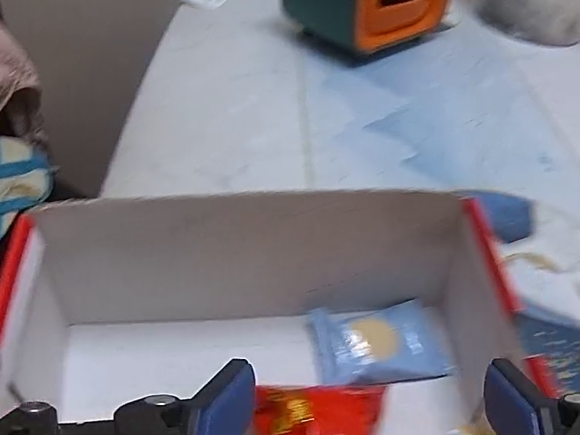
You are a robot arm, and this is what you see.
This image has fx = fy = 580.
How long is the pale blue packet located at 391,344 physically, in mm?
86 millimeters.
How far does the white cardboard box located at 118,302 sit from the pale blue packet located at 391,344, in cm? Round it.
19 centimeters.
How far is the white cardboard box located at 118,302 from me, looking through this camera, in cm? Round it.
36 centimeters.
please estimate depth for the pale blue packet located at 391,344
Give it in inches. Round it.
15 inches.
